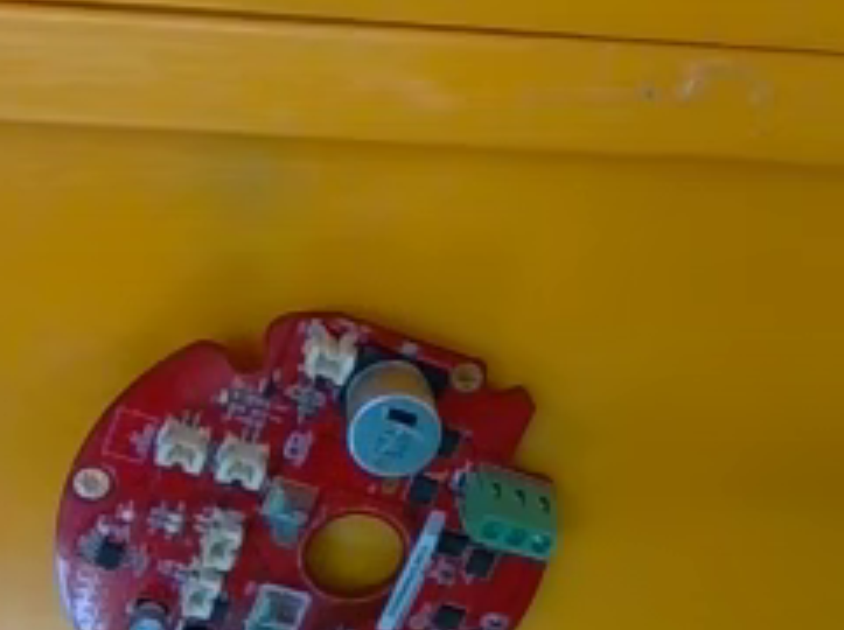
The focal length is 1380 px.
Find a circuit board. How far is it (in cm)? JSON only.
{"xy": [197, 509], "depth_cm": 25.1}
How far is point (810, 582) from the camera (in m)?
0.282
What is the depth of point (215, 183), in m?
0.246
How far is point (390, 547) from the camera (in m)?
0.268
